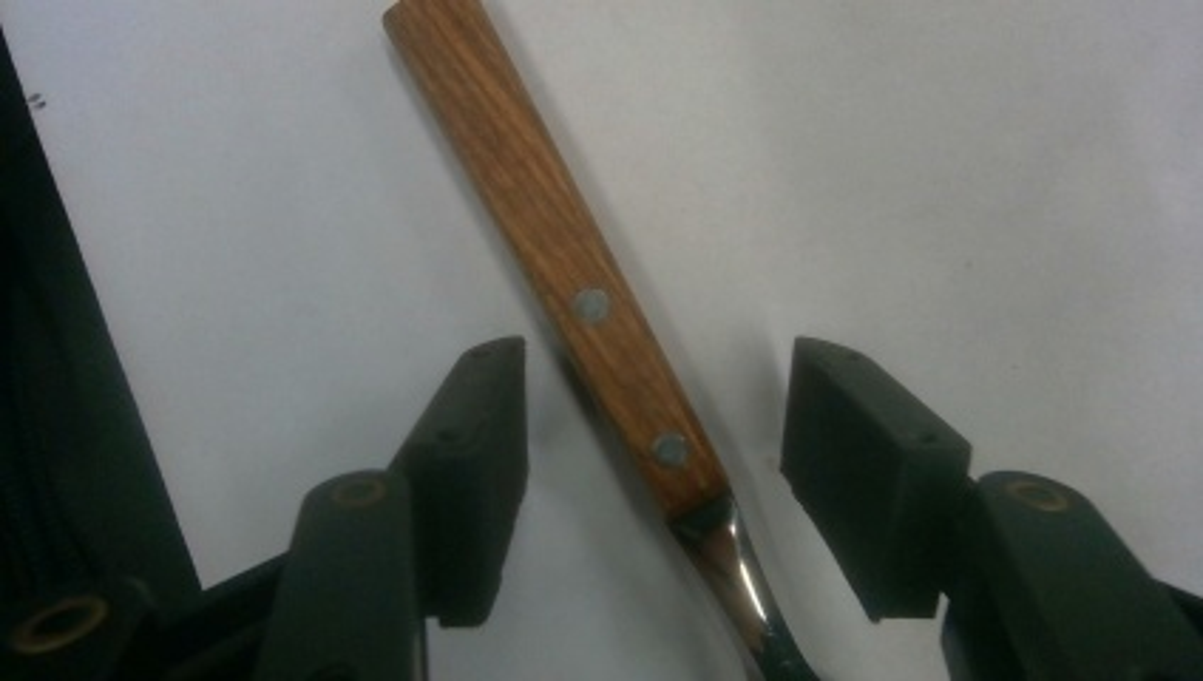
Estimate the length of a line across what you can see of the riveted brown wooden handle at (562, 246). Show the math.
Actual size ≈ 1.4 cm
Edge pixels: (524, 268), (596, 228)
Size in the image = √((596 − 524)² + (268 − 228)²) = 82 px
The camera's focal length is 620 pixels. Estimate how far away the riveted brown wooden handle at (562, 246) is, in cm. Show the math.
Distance = focal length × actual size ÷ size in the image = 620 × 1.4 ÷ 82 = 10.6 cm
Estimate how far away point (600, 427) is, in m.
0.115
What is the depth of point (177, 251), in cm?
11.3
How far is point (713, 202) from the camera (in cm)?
11.4
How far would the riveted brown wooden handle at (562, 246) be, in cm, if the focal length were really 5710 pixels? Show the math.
Distance = focal length × actual size ÷ size in the image = 5710 × 1.4 ÷ 82 = 97.5 cm
